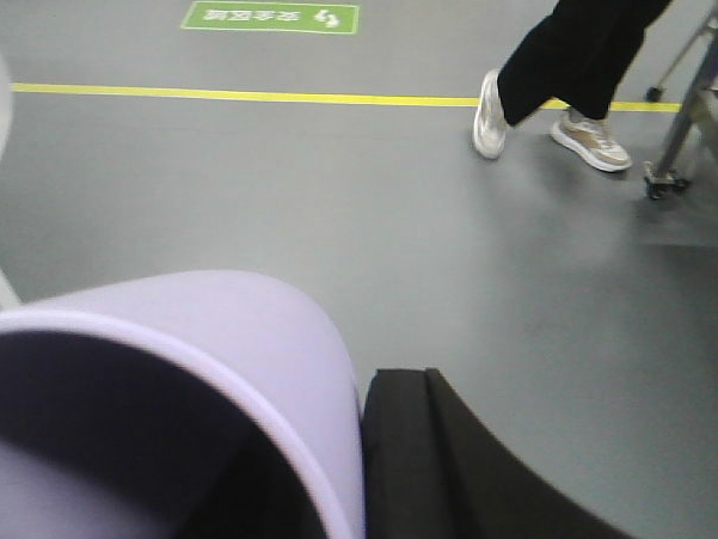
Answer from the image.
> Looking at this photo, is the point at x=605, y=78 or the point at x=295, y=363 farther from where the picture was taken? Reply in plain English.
The point at x=605, y=78 is the farther one.
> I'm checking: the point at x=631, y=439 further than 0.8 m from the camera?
yes
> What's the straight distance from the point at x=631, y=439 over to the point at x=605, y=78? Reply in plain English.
Close to 1.04 m.
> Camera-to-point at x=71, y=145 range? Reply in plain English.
That's 1.96 m.
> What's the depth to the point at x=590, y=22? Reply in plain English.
1.44 m.
